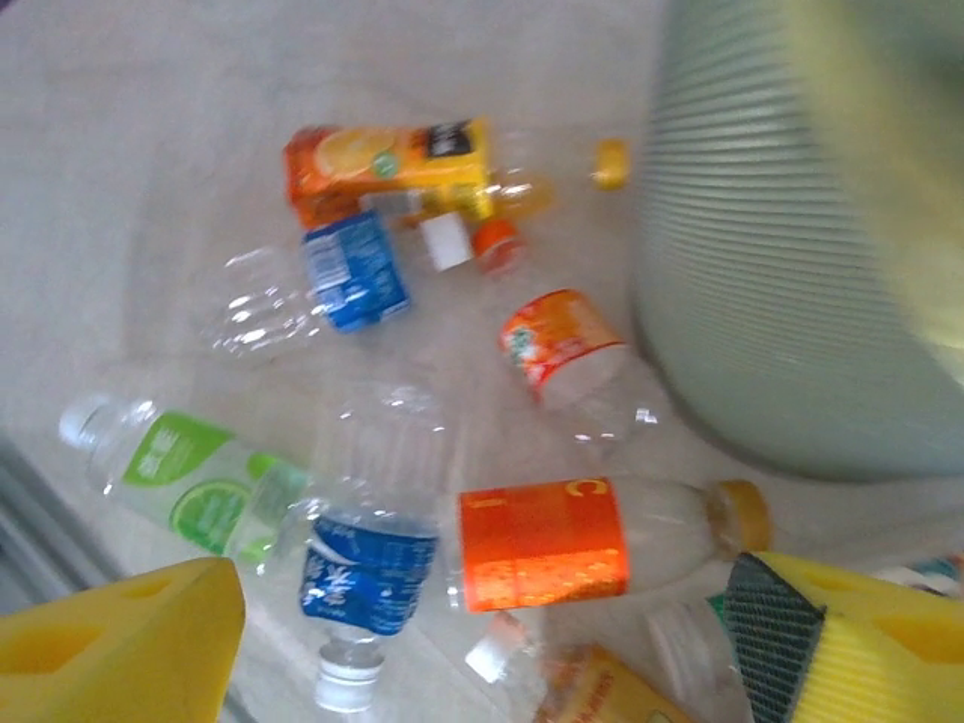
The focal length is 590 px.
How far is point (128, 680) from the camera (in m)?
0.065
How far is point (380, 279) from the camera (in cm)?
32.7
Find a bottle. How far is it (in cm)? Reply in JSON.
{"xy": [550, 543], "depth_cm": 26.9}
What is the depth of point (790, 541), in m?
0.313
